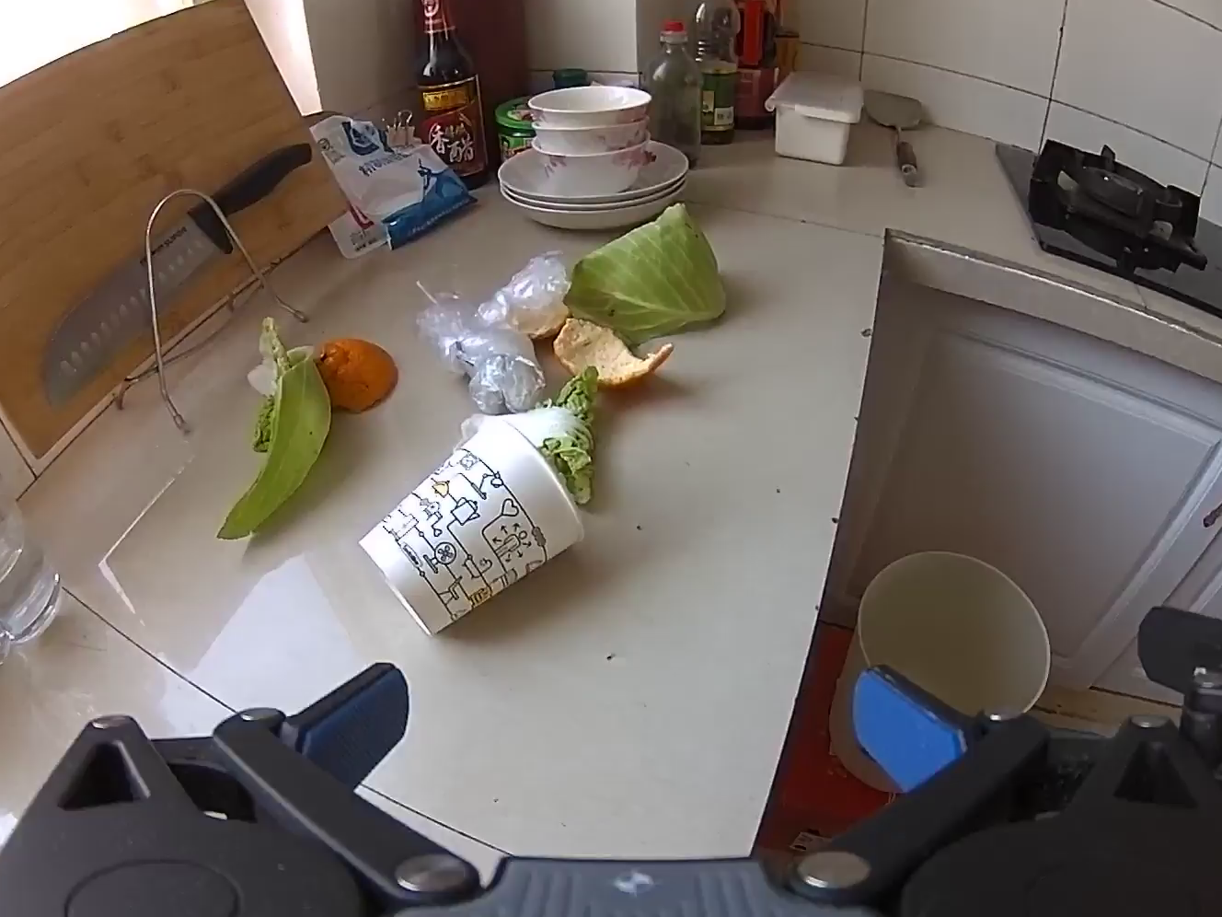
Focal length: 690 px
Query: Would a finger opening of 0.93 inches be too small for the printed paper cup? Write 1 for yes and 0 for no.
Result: 1
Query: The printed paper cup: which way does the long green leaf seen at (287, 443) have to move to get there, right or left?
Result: right
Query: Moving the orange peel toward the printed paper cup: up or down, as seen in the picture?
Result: down
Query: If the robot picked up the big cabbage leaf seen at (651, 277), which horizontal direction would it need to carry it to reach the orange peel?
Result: left
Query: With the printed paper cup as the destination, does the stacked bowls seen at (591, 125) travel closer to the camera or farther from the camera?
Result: closer
